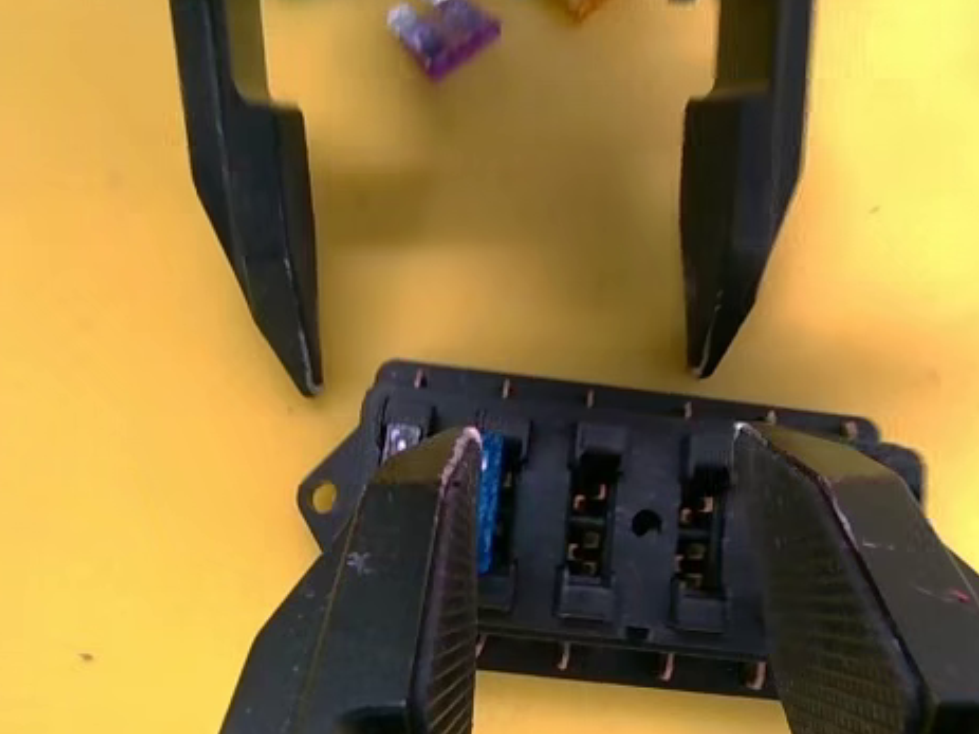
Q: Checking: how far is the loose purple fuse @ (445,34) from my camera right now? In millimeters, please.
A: Somewhere near 173 mm.
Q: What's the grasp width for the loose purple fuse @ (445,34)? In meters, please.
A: Around 0.018 m, I'd say.
